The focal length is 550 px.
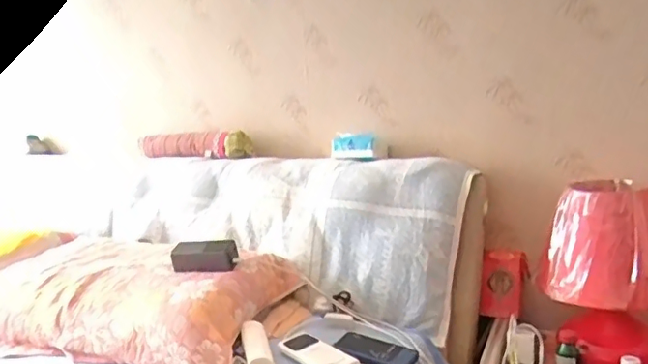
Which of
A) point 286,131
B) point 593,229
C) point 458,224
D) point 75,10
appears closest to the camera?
point 593,229

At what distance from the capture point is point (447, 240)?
1.141 m

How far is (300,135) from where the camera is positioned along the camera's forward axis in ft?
5.103

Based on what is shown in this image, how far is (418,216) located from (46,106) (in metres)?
1.472

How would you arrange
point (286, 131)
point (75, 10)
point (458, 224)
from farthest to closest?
point (75, 10), point (286, 131), point (458, 224)

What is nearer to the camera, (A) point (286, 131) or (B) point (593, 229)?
(B) point (593, 229)

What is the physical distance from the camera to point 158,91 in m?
1.759

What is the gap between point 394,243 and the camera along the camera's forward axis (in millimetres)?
1152

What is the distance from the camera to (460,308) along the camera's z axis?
1.184 m

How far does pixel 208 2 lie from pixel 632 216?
1.240 m

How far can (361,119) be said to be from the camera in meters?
1.450

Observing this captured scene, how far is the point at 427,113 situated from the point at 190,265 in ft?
2.255

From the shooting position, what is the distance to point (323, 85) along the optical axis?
145.6 centimetres

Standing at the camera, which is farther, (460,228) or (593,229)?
(460,228)

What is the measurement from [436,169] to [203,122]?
0.804m

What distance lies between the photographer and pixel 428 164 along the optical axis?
3.966 feet

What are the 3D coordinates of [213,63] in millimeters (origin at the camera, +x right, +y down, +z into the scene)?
(-328, -351, 1615)

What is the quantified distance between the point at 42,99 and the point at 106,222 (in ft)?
2.485

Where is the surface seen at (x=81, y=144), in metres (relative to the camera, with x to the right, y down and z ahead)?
(-0.842, -0.129, 1.898)

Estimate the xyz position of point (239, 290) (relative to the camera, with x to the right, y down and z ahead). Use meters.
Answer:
(-0.165, 0.212, 1.062)

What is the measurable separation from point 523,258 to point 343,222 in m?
0.457

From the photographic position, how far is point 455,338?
1142 millimetres
